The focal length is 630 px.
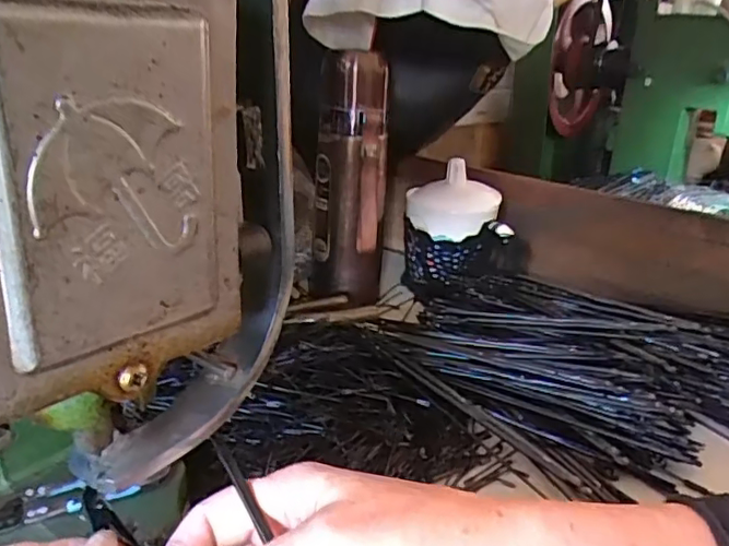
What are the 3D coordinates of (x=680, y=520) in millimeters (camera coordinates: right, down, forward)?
(130, 102, 262)

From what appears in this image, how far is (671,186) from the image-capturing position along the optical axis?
946 mm

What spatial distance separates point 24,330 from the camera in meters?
0.168

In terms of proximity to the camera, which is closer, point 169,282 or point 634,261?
point 169,282

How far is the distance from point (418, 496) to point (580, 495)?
0.173 meters

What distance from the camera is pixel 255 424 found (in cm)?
38.6

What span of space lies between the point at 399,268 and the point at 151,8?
599mm

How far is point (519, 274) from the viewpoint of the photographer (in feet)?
1.926

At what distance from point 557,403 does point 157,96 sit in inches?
13.17

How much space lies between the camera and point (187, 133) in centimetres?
18.9

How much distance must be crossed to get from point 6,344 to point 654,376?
1.344ft

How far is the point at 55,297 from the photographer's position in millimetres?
172

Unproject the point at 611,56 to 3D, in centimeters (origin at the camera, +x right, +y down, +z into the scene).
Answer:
(41.1, -36.1, 105.8)

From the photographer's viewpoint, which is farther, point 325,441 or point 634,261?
point 634,261

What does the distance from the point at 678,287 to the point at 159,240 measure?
504 millimetres

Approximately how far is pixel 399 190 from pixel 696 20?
0.665 m

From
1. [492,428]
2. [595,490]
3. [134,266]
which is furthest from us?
[492,428]

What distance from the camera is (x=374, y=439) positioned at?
0.395 meters

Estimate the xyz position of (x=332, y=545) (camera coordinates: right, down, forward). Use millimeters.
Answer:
(-11, 95, 221)

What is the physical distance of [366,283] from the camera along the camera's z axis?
0.602 metres

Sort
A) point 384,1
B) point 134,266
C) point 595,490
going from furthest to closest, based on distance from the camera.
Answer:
point 384,1
point 595,490
point 134,266

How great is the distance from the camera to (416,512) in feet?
0.764

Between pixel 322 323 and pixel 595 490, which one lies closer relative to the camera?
pixel 595 490
